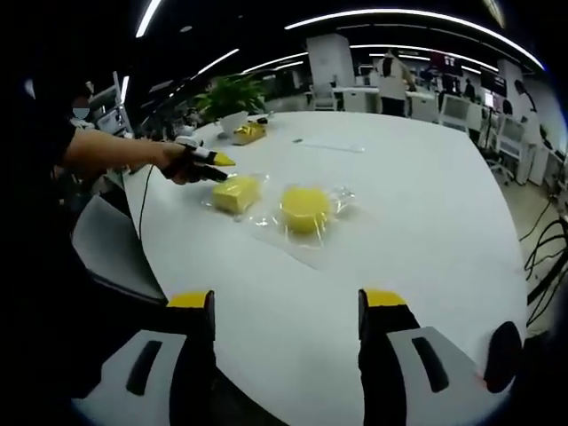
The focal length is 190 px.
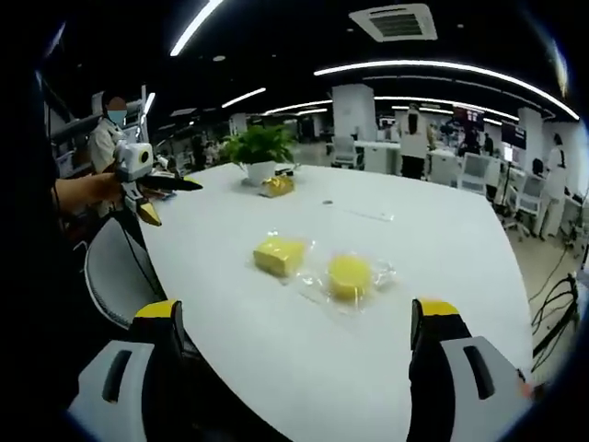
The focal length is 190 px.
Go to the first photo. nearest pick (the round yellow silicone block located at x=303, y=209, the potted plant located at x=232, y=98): The round yellow silicone block
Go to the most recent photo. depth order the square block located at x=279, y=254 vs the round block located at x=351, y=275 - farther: The square block
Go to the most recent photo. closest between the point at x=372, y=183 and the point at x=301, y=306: The point at x=301, y=306
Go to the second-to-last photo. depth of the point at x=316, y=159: 0.503 metres
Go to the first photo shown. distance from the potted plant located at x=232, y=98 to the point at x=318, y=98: 2.836 metres
